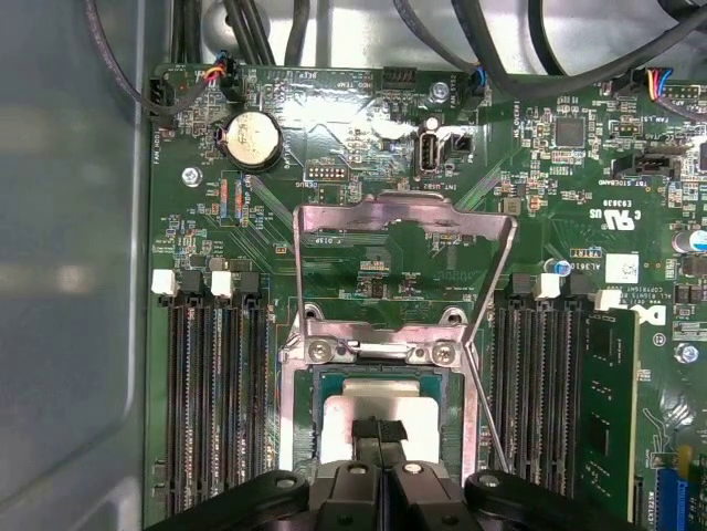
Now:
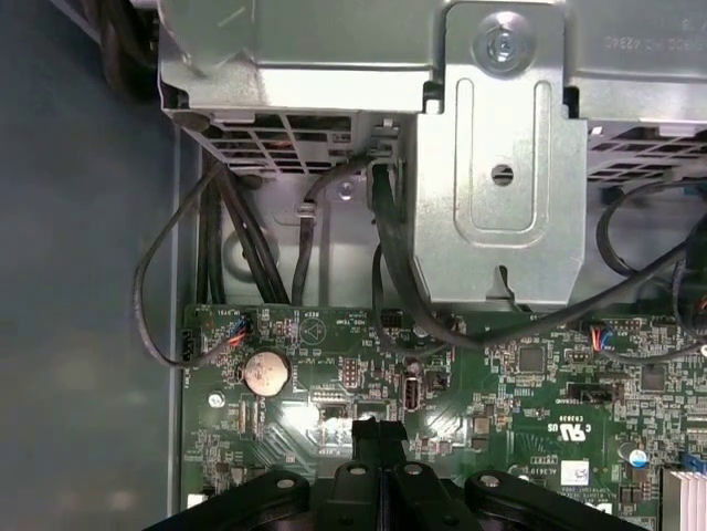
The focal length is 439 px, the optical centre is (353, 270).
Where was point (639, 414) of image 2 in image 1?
[697, 199]
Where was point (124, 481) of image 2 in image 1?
[64, 201]
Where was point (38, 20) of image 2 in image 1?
out of view
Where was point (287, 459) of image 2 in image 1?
[277, 250]
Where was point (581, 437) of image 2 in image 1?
[629, 226]
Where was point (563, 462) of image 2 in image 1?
[609, 256]
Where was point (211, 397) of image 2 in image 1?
[185, 174]
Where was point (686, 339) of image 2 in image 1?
out of view
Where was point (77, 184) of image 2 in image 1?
out of view
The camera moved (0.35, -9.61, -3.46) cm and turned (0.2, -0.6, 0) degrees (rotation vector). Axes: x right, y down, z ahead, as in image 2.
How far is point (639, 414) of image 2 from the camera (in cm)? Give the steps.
Match in image 1: (697, 199)
Lens distortion: small
Without the rotation = (697, 199) rotated by (-0.2, 0.6, 0) degrees = (704, 200)
Shift in y = 200 - 414 = -214 px
Pixels from centre = 200 - 270 = -70 px
Depth = (focal length * move down - pixels from centre * move ahead) / shift = (439 * (-9.61) - (-70) * (-3.46)) / (-214) = (-4218.79 - 242.2) / (-214) = -4460.99 / (-214) = 20.8 cm
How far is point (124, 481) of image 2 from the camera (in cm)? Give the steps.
Match in image 1: (64, 201)
Lens distortion: small
Without the rotation = (64, 201) rotated by (-0.2, 0.6, 0) degrees = (71, 203)
Shift in y = 203 - 481 = -278 px
Pixels from centre = 203 - 270 = -67 px
Depth = (focal length * move down - pixels from centre * move ahead) / shift = (439 * (-9.61) - (-67) * (-3.46)) / (-278) = (-4218.79 - 231.82) / (-278) = -4450.61 / (-278) = 16.0 cm
